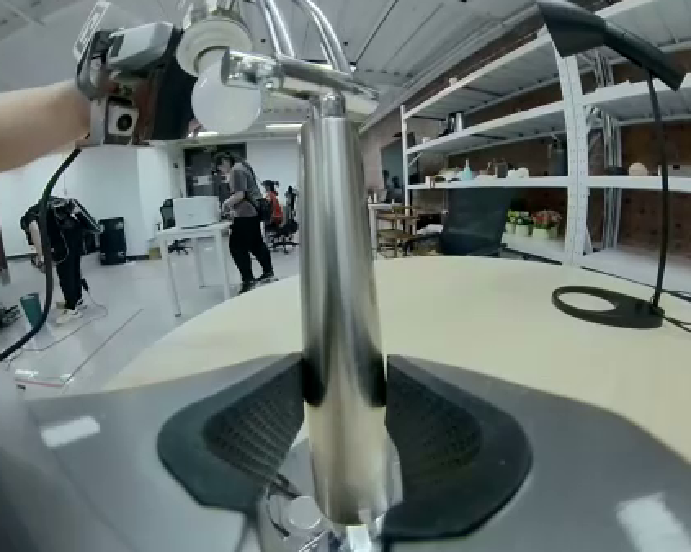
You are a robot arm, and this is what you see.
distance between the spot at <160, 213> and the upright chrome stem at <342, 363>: 5.64 m.
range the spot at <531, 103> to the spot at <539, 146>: 0.37 m.
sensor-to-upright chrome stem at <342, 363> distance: 0.09 m.
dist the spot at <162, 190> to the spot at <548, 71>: 6.31 m.
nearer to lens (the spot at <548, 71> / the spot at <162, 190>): The spot at <548, 71>.
